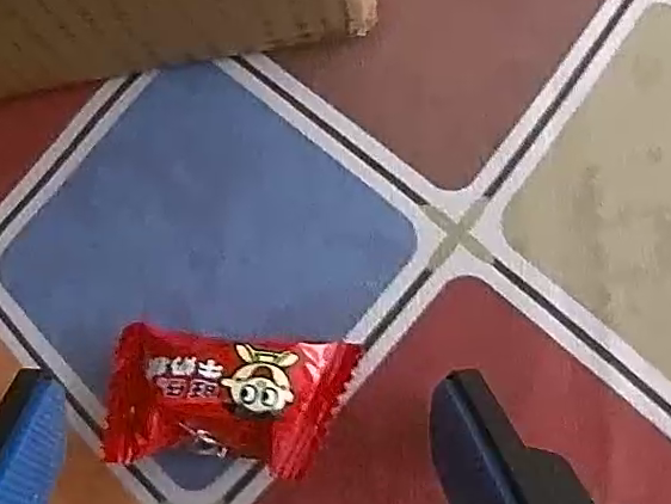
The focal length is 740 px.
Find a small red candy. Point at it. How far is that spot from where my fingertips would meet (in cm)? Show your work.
Where the fingertips would meet: at (252, 387), depth ≈ 12.9 cm
Small red candy: at (231, 401), depth ≈ 11.8 cm
Forward = object depth - fingertip depth = 11.8 - 12.9 = -1.1 cm
Right of the fingertips ≈ -0.4 cm
Down from the fingertips ≈ -0.1 cm
Straight-line distance = √(forward² + right² + down²) = √((-1.1)² + (-0.4)² + (-0.1)²) = 1.2 cm
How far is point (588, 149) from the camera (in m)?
0.133
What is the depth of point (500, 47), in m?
0.145
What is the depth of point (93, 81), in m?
0.165
